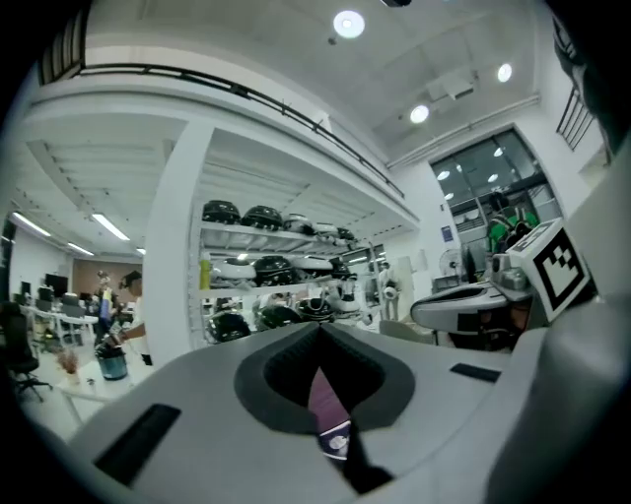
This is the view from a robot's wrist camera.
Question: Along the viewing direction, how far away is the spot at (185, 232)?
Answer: approx. 0.6 m

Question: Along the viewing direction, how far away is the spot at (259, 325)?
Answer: approx. 1.1 m

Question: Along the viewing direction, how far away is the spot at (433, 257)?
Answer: approx. 3.7 m

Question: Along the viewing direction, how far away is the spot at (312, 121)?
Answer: approx. 2.0 m

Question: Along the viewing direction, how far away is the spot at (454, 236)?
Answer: approx. 3.3 m

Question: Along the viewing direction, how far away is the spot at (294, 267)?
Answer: approx. 1.3 m

